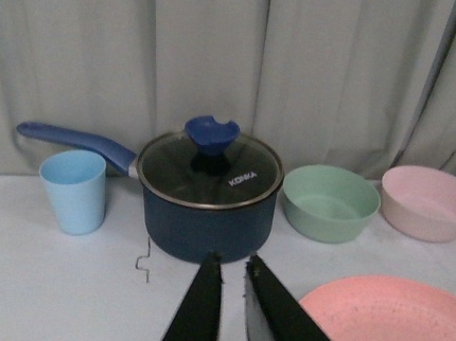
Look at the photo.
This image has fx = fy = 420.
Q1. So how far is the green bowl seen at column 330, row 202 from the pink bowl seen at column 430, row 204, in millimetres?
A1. 139 millimetres.

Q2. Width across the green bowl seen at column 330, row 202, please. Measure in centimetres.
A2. 11.6 centimetres.

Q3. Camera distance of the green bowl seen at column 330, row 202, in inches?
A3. 22.7 inches.

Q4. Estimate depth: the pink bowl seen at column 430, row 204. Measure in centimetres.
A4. 57.8 centimetres.

